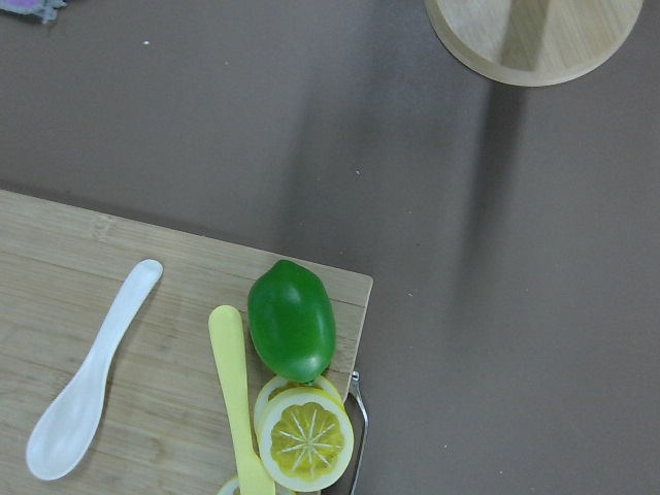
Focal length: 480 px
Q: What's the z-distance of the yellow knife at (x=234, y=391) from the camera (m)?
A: It's roughly 0.29 meters from the lens.
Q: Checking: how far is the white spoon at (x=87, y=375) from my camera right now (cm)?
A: Roughly 30 centimeters from the viewpoint.
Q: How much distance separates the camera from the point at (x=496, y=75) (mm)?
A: About 316 millimeters.
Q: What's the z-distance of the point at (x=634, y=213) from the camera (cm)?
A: That's 31 centimeters.
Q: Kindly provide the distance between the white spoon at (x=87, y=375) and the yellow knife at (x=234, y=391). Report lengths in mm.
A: approx 94 millimeters
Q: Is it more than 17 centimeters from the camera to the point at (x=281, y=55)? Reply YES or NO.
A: YES
